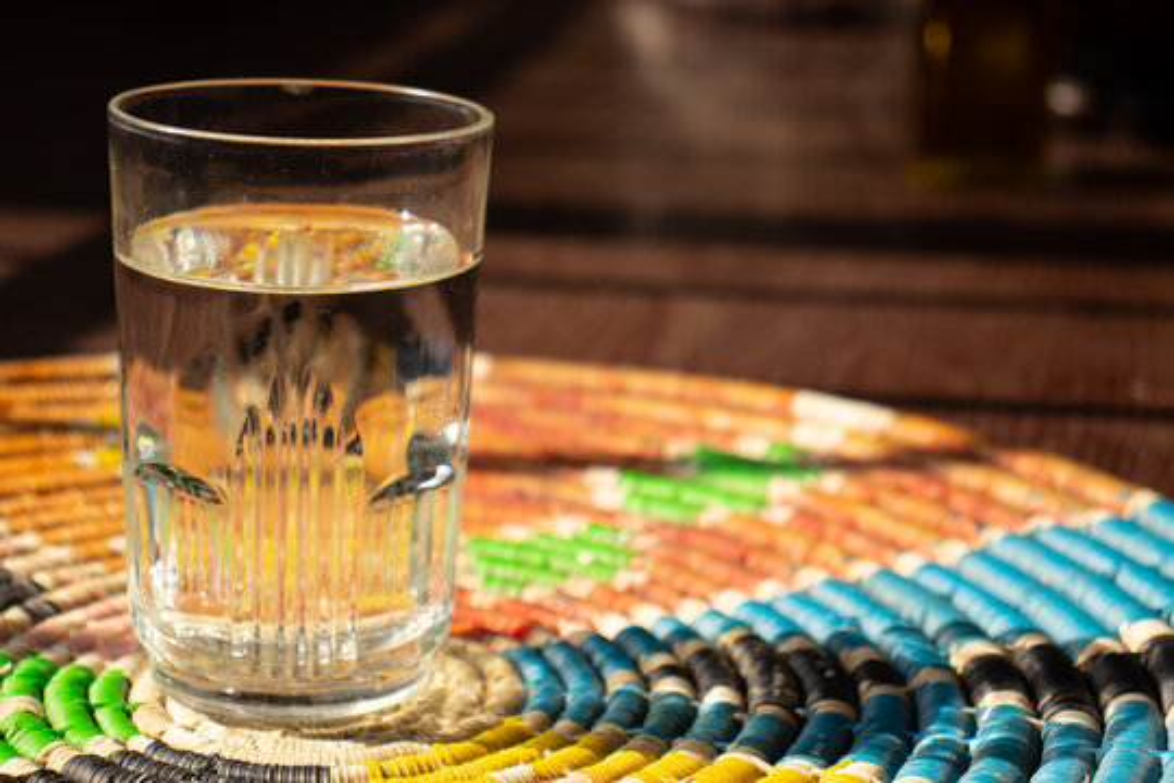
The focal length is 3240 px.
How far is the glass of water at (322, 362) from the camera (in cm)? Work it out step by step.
Edge pixels: (290, 79), (290, 725)
True size ≈ 12.7 cm
Size in the image = 725 - 79 = 646 px
Distance = focal length × true size / size in the image = 3240 × 12.7 / 646 = 63.7 cm
